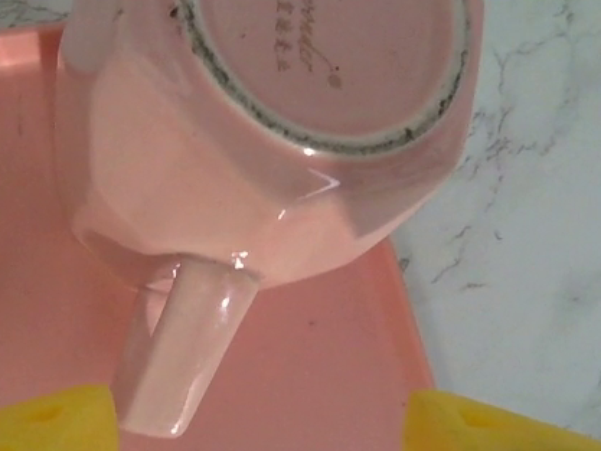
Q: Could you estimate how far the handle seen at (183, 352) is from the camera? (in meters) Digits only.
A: 0.108
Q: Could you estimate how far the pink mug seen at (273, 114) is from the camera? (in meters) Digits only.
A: 0.077
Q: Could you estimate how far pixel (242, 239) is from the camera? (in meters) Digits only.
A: 0.085
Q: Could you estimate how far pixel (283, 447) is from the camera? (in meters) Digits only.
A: 0.185
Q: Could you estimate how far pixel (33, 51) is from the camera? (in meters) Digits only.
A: 0.169
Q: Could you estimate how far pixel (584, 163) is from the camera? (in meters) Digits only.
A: 0.259
